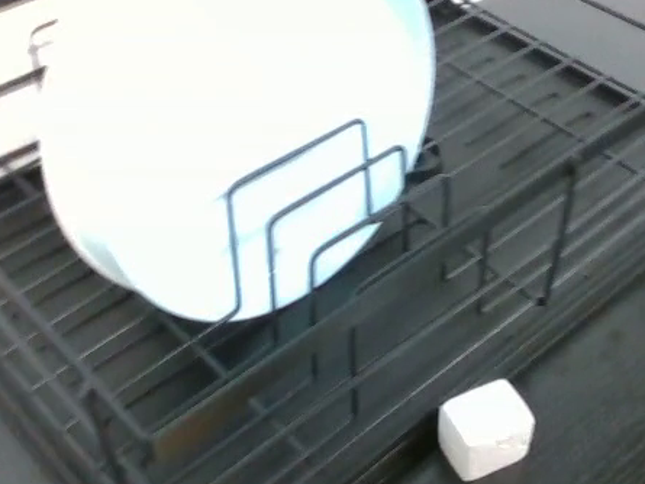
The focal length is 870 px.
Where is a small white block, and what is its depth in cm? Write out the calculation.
Position in the image: (486, 429)
Opposite edges: (441, 449), (530, 409)
Apparent span = √((530 - 441)² + (449 - 409)²) = 98 px
Actual span ≈ 4.8 cm
Distance = focal length × actual span / apparent span = 870 × 4.8 / 98 = 42.6 cm
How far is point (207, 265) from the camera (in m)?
0.42
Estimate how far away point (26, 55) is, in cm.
49.7
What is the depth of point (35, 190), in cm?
53.4
